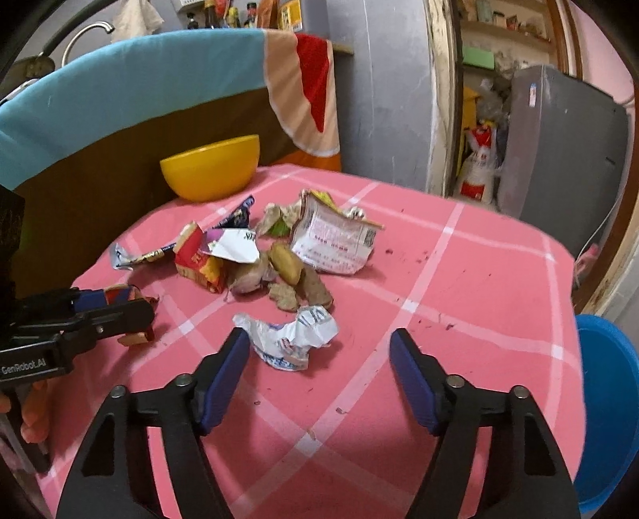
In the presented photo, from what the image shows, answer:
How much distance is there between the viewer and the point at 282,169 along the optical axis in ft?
1.123

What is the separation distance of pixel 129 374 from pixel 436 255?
0.798 ft

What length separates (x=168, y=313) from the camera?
153 mm

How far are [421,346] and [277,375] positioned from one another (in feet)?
0.262

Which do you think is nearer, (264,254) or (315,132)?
(264,254)

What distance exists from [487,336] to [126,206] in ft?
1.316

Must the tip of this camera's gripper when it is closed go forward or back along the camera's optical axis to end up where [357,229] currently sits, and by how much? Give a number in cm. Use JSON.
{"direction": "forward", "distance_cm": 2.8}

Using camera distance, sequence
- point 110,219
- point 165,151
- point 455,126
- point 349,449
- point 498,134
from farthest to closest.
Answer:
point 498,134 > point 455,126 > point 165,151 > point 110,219 > point 349,449

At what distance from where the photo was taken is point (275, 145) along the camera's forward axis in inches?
16.68

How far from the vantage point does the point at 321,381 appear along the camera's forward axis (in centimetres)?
11.3

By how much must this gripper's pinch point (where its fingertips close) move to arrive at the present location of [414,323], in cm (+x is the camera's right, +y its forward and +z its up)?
(5.7, 0.8, 0.2)

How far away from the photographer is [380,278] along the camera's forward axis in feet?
0.563

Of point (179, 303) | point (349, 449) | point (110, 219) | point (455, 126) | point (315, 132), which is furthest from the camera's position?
point (455, 126)

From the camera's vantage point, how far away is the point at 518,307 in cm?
12.1

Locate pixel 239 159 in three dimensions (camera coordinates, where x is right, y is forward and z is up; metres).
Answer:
(-0.091, 0.260, 0.125)

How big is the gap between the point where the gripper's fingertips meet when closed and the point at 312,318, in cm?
2.1

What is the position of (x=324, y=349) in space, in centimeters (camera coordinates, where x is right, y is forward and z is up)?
(0.4, 12.9, -4.5)

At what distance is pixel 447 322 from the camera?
132 millimetres

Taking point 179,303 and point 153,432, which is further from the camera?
point 179,303

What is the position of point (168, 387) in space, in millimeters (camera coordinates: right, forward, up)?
(-52, 67, -42)

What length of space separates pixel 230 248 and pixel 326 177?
0.648ft

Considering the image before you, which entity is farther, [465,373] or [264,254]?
[264,254]

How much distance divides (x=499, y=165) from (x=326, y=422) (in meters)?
1.618

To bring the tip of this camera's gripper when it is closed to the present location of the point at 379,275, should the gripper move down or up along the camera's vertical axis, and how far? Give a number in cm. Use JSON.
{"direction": "up", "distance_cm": 3.0}

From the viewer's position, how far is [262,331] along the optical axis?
0.126 m

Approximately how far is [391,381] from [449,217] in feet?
0.610

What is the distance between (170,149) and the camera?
0.898 ft
